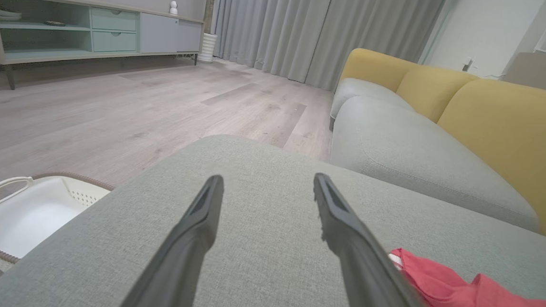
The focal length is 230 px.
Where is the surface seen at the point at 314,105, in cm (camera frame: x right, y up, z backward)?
(45.6, 53.7, -261.8)

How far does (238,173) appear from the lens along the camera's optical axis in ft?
1.23

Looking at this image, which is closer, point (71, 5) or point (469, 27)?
point (71, 5)

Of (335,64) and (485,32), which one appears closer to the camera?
(485,32)

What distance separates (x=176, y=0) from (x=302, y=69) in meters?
1.95

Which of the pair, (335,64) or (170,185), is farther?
(335,64)

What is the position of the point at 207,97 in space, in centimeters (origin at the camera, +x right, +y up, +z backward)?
(-53.8, 46.3, -190.9)

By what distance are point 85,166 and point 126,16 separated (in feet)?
4.96

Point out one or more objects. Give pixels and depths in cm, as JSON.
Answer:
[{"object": "garment", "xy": [443, 284], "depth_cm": 20.8}]

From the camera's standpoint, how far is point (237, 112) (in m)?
1.75

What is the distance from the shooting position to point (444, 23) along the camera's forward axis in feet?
9.24

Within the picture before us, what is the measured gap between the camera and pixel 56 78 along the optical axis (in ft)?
4.89

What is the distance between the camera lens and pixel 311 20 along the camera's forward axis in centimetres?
344.2

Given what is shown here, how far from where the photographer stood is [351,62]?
275.2 centimetres

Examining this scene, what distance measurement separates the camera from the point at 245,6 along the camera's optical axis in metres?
3.59

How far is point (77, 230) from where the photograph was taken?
236 mm

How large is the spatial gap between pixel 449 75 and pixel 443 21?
185.6cm

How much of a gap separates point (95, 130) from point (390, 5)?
3.71 meters
